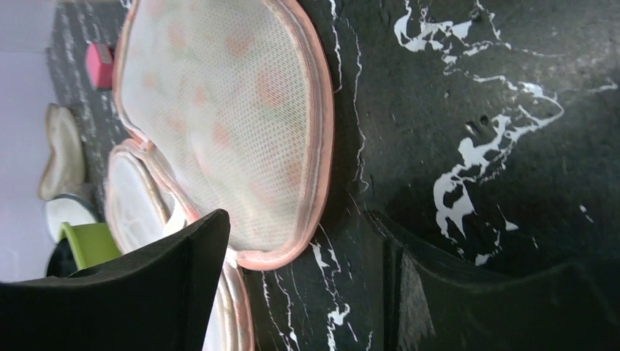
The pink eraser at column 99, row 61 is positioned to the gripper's left.
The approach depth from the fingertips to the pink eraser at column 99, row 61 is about 10.9 inches.
